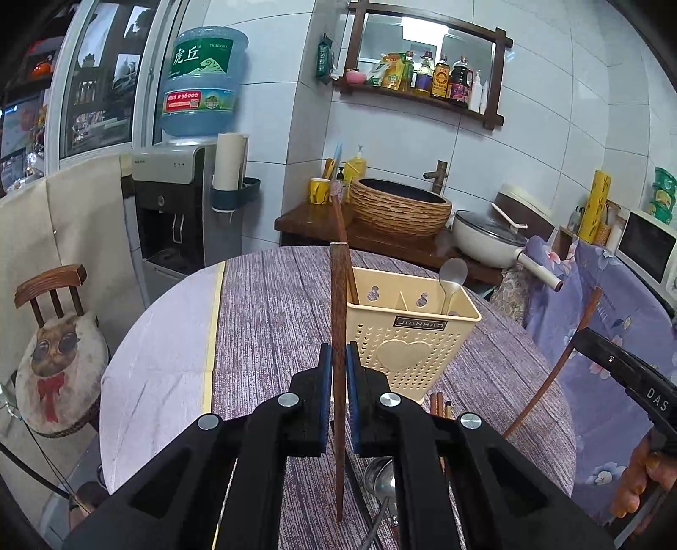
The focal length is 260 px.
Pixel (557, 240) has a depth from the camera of 99.9 centimetres.
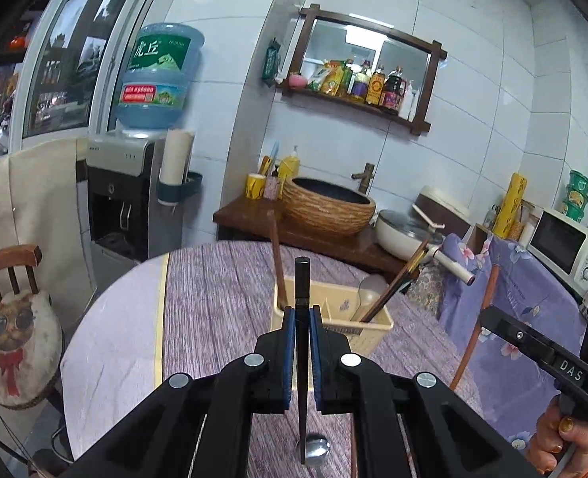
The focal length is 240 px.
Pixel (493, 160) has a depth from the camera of 98.4 centimetres.
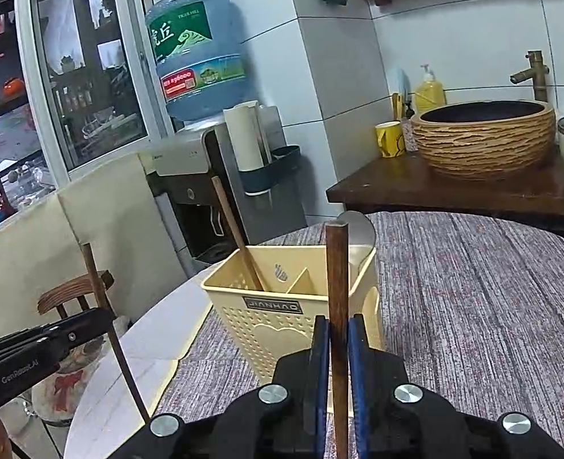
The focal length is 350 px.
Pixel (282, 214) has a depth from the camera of 107.2 centimetres.
